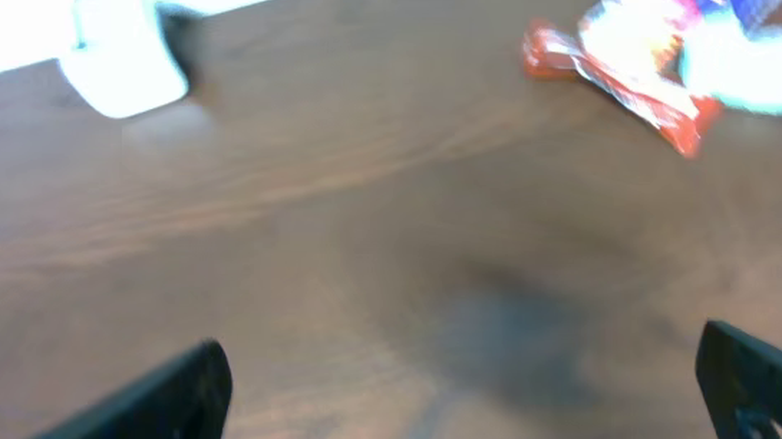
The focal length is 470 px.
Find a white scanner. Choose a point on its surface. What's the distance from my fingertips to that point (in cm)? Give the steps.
Where the fingertips would meet: at (449, 372), depth ≈ 9.5 cm
White scanner: at (121, 69), depth ≈ 45.1 cm
Ahead = object depth - fingertip depth = 45.1 - 9.5 = 35.6 cm
Right of the fingertips ≈ -32.2 cm
Down from the fingertips ≈ -16.4 cm
Total distance = √(ahead² + right² + down²) = √(35.6² + (-32.2)² + (-16.4)²) = 50.7 cm
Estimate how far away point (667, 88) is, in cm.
38.2
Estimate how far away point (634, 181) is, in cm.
36.3
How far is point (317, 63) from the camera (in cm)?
50.2
